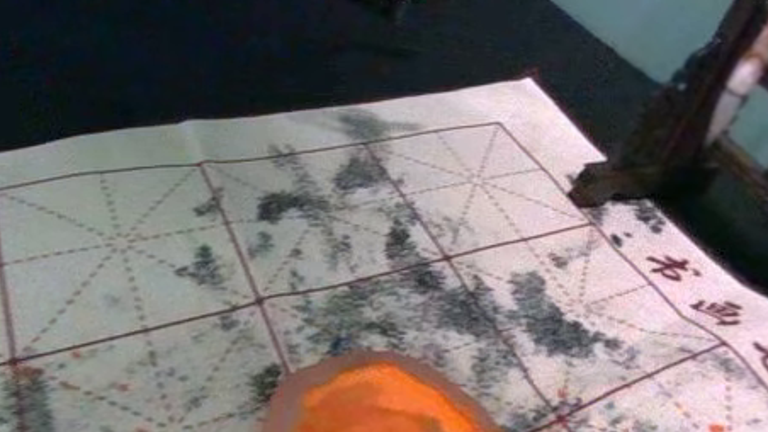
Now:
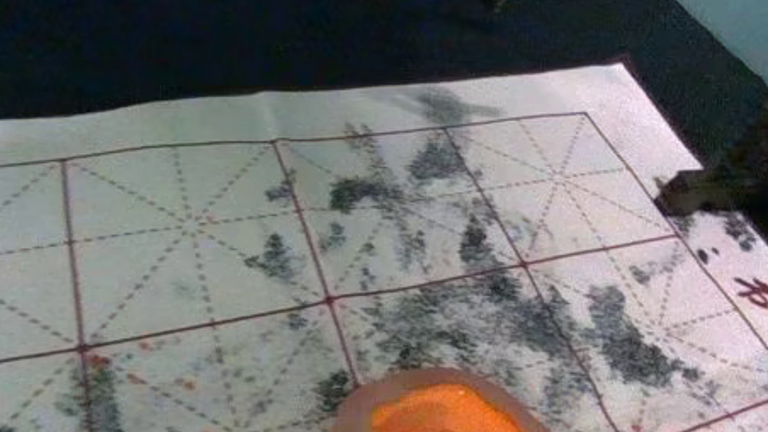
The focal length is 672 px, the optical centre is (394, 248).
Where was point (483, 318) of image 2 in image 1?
[410, 308]
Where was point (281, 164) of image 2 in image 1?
[208, 183]
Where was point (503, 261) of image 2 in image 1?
[427, 256]
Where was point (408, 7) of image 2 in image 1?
[326, 41]
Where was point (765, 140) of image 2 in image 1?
[658, 127]
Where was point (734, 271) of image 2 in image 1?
[647, 251]
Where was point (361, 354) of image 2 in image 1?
[292, 347]
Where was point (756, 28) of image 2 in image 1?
[650, 39]
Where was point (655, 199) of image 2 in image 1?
[568, 193]
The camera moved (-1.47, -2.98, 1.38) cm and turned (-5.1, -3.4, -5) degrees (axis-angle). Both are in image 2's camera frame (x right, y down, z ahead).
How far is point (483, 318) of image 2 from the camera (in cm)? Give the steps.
Match in image 1: (410, 308)
Lens distortion: small
Corrected for the turn = (410, 308) rotated by (5.1, 3.4, 5) degrees = (447, 251)
Parallax in y = 251 - 318 = -67 px
Pixels from centre = 251 - 248 = 3 px
Depth = (focal length * move down - pixels from centre * move ahead) / parallax = (672 * (-2.98) - 3 * 1.38) / (-67) = (-2002.56 - 4.14) / (-67) = -2006.7 / (-67) = 30.0 cm
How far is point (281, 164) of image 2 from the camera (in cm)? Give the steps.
Match in image 1: (208, 183)
Lens distortion: small
Corrected for the turn = (208, 183) rotated by (5.1, 3.4, 5) degrees = (257, 109)
Parallax in y = 109 - 164 = -55 px
Pixels from centre = 109 - 248 = -139 px
Depth = (focal length * move down - pixels from centre * move ahead) / parallax = (672 * (-2.98) - (-139) * 1.38) / (-55) = (-2002.56 - (-191.82)) / (-55) = -1810.74 / (-55) = 32.9 cm
